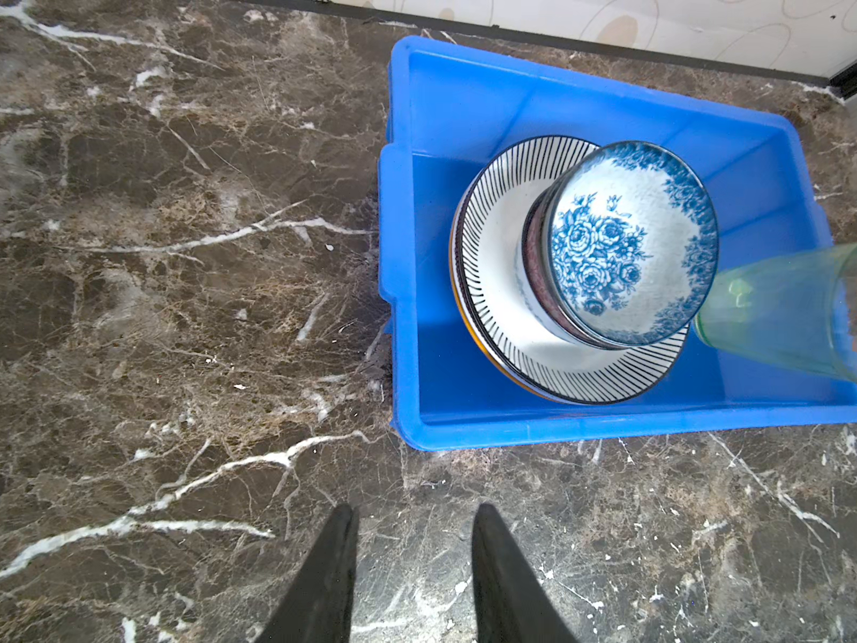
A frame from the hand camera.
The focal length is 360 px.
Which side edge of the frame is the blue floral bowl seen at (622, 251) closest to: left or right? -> right
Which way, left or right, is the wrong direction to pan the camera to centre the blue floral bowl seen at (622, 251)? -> left
